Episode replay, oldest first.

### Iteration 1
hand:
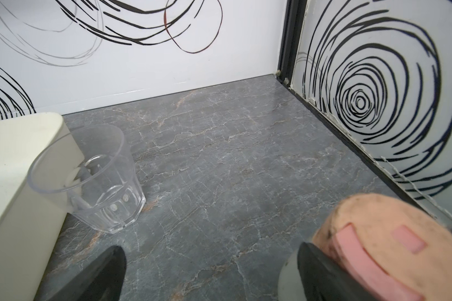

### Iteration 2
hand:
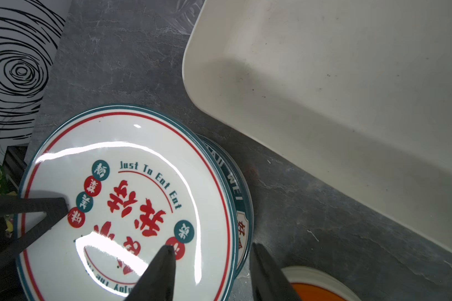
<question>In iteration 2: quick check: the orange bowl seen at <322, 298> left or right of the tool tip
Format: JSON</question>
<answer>{"result": "right"}</answer>
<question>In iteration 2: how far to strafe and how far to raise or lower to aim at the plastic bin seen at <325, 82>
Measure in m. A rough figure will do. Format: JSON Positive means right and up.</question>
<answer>{"right_m": 0.13, "up_m": 0.05}</answer>
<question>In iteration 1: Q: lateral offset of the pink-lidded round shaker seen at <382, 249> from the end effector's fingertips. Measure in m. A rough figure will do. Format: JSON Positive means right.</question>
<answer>{"right_m": 0.07}</answer>
